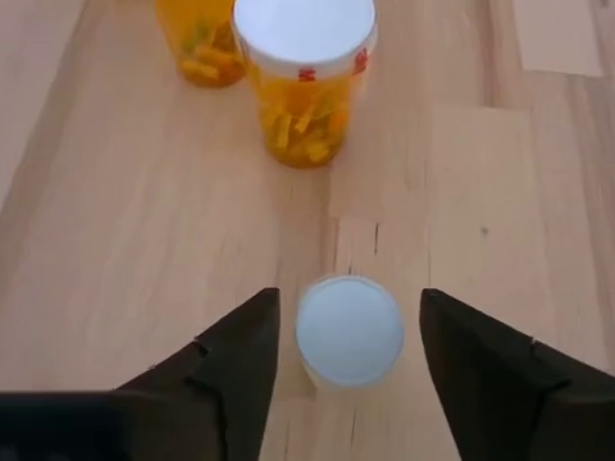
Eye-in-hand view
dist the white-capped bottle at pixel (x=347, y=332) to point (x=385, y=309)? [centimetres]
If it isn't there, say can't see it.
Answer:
1.1 cm.
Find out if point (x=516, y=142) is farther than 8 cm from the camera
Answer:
Yes.
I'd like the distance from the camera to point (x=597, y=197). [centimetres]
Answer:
18.1 cm.
